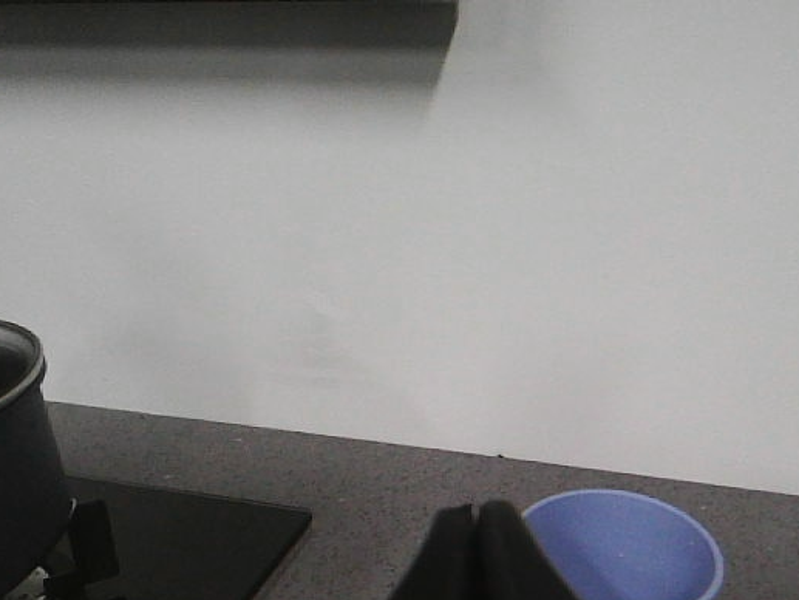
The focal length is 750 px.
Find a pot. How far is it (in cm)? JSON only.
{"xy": [28, 506], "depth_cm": 34.2}
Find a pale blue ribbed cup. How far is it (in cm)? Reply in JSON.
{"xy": [635, 557], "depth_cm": 33.2}
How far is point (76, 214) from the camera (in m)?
0.583
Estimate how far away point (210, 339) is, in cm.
59.0
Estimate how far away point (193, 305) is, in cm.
58.3
